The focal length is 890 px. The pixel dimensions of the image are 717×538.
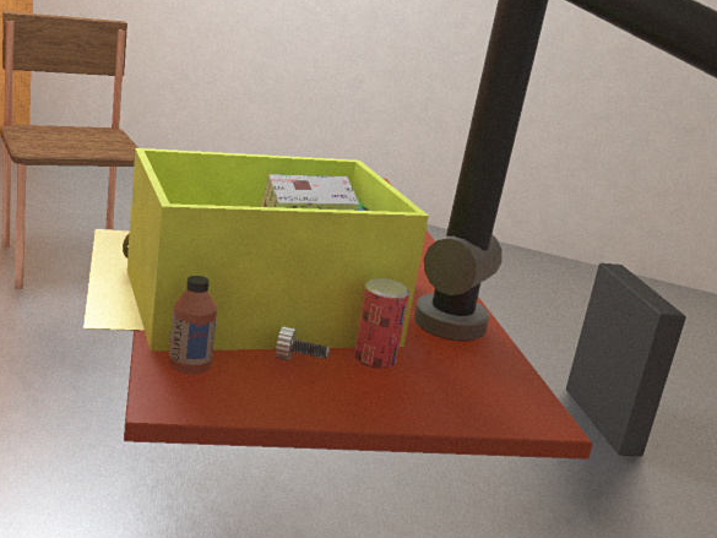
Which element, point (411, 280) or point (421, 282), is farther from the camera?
point (421, 282)

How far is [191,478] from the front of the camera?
209.5 centimetres

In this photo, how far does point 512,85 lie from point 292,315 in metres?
0.478

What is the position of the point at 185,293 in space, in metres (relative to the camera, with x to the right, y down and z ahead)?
(-0.237, 0.034, 1.205)

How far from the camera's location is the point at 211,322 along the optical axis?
1212 mm

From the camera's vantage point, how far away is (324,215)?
1.277 metres

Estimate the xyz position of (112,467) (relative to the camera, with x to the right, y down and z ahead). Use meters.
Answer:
(-0.584, 0.471, 2.082)

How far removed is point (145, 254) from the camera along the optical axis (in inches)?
52.20

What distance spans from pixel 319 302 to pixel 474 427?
294 mm

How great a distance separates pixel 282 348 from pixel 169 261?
207 mm

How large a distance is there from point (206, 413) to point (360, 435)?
7.95 inches

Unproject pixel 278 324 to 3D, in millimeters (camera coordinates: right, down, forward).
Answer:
(-119, 82, 1321)

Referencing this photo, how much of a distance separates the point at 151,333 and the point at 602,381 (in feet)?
5.638

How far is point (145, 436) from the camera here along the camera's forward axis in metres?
1.098

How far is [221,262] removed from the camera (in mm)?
1250

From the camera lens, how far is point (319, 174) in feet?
5.136

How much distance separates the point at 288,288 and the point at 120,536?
0.875m

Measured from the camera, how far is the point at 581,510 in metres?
2.246

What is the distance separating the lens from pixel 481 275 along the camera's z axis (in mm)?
1440
